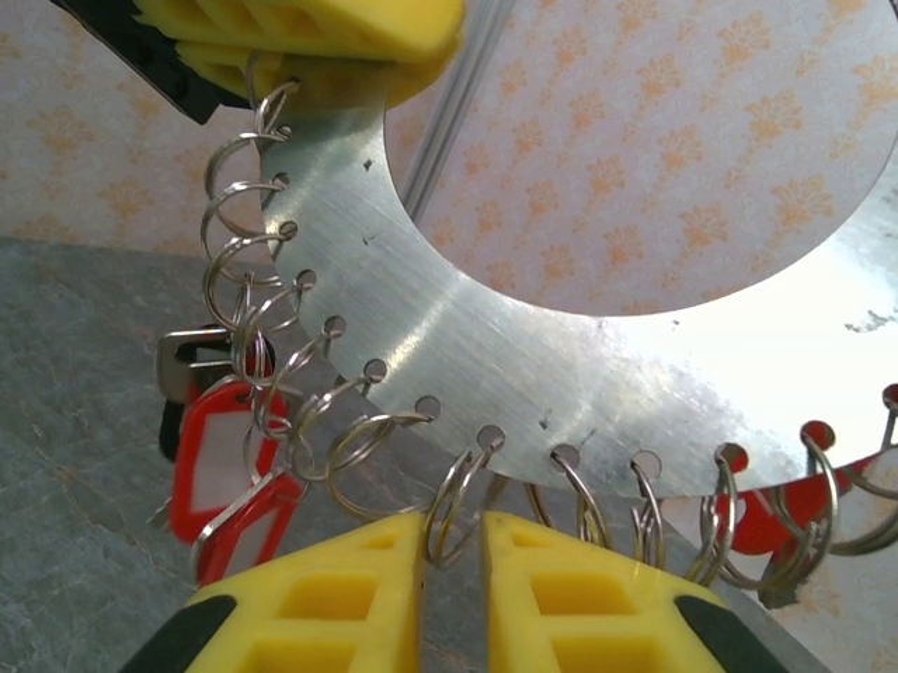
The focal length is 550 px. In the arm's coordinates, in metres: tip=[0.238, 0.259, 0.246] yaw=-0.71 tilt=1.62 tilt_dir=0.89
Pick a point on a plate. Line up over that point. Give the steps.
Plate: pixel (561, 352)
Spot straight below the gripper: (456, 538)
Error right in the image ≈ 0.001 m
Error up in the image ≈ 0.003 m
Image right, in the arm's axes = (cos(yaw), sin(yaw)) = (cos(-0.71), sin(-0.71)) = (0.758, -0.652)
Image up, in the arm's axes = (-sin(yaw), cos(yaw)) = (0.652, 0.758)
Move = error right × image right + error up × image up = 0.001 × (0.758, -0.652) + 0.003 × (0.652, 0.758) = (0.003, 0.002) m
Target = tip + move = (0.238, 0.259) + (0.003, 0.002) = (0.241, 0.261) m
Distance to move = √(0.003² + 0.002²) = 0.004 m
Lined up already (within 0.02 m)? 0.004 < 0.02, so yes
